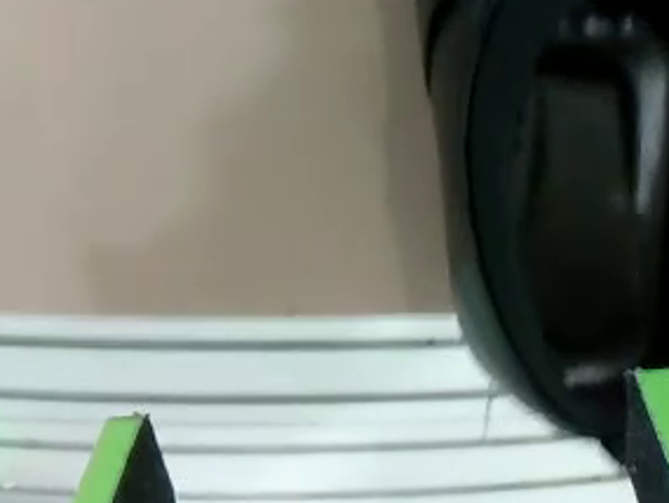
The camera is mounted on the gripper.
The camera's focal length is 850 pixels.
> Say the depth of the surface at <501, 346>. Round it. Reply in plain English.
From the viewpoint of this photo, the surface at <501, 346> is 7 inches away.
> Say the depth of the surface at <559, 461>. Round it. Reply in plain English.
From the viewpoint of this photo, the surface at <559, 461> is 18 inches away.
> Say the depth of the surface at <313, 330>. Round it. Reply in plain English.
From the viewpoint of this photo, the surface at <313, 330> is 16 inches away.
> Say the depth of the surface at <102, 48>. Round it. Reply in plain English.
From the viewpoint of this photo, the surface at <102, 48> is 9 inches away.
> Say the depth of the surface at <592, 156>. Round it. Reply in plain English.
From the viewpoint of this photo, the surface at <592, 156> is 7 inches away.
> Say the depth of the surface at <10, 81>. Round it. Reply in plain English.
From the viewpoint of this photo, the surface at <10, 81> is 9 inches away.
